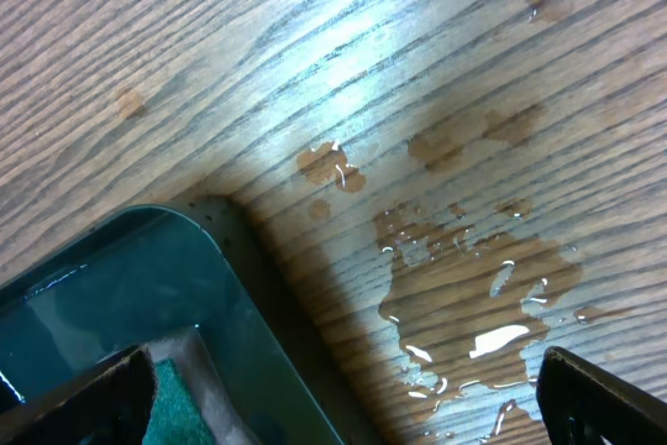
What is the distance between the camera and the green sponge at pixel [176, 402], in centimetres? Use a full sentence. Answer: From the look of it, the green sponge at pixel [176, 402] is 17.0 centimeters from the camera.
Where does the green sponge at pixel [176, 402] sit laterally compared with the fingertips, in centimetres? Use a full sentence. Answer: The arm's lateral step to align the jaws with the green sponge at pixel [176, 402] is 7.2 centimeters to the left.
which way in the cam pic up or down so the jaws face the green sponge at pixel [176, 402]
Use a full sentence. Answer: Aiming the end effector at the green sponge at pixel [176, 402] requires, in the camera image, a move down.
